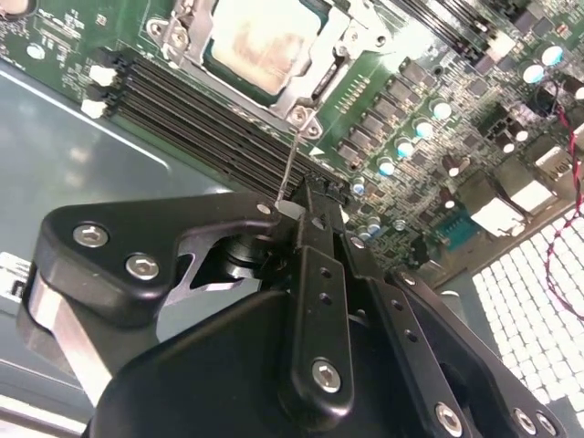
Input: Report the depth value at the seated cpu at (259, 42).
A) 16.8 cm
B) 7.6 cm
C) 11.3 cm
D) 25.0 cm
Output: A) 16.8 cm
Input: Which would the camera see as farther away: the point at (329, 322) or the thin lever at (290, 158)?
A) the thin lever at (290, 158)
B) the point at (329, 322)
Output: A) the thin lever at (290, 158)
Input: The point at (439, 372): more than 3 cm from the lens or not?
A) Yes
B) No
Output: A) Yes
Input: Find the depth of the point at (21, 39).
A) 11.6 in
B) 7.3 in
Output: B) 7.3 in
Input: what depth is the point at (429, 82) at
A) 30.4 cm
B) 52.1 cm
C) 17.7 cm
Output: C) 17.7 cm
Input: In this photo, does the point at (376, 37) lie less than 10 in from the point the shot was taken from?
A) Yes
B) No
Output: A) Yes
